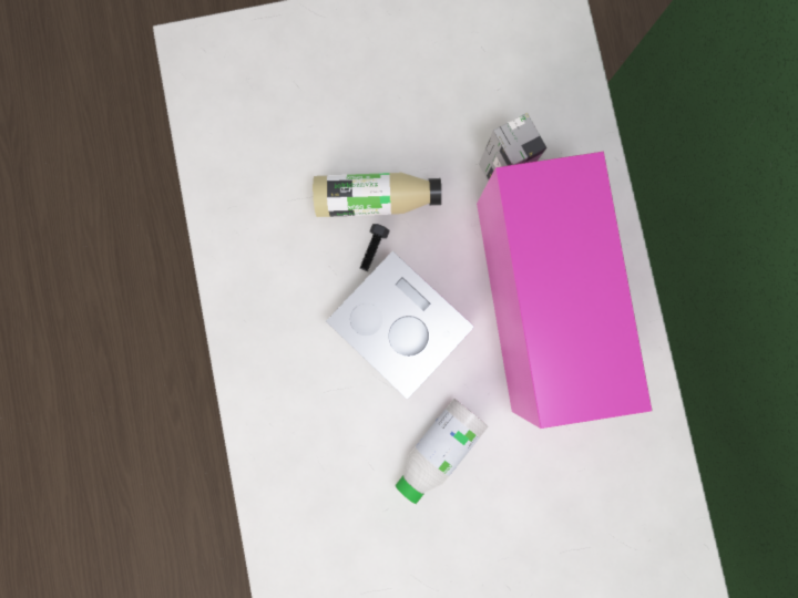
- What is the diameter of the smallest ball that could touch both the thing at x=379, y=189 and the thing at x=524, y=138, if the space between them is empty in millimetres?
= 51
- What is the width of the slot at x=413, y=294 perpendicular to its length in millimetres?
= 12
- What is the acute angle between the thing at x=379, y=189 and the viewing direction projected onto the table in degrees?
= 90
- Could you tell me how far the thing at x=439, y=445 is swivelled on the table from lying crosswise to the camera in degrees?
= 51
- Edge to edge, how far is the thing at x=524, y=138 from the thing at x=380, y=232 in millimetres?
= 127
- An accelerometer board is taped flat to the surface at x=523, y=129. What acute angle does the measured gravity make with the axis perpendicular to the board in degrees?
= 0
